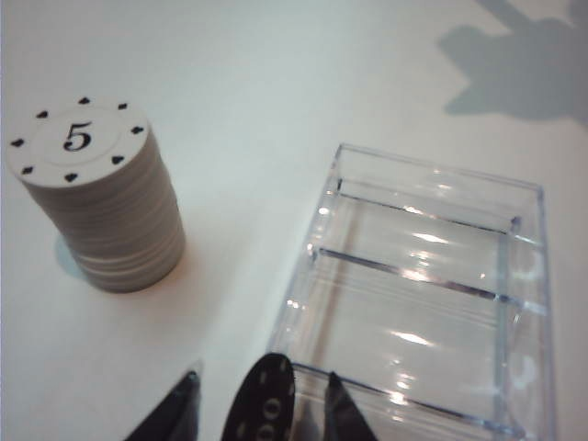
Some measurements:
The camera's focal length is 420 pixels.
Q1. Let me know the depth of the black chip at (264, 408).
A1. 9.7 centimetres

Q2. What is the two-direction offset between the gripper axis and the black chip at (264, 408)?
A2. right by 0.1 centimetres, down by 0.5 centimetres

